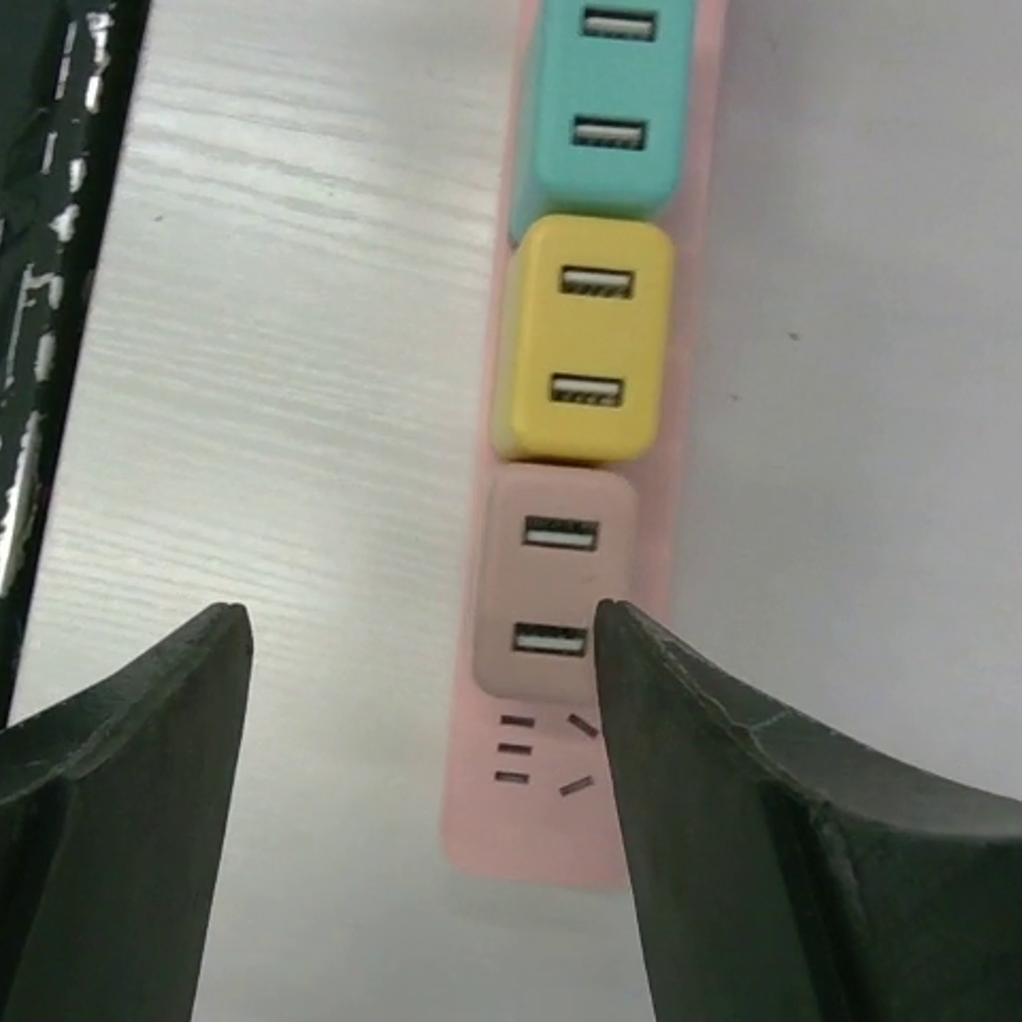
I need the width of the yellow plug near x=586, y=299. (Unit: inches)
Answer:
1.1 in.
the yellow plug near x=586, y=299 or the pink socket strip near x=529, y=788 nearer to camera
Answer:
The yellow plug.
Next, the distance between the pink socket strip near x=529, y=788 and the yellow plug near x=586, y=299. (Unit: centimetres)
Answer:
10.7 cm.
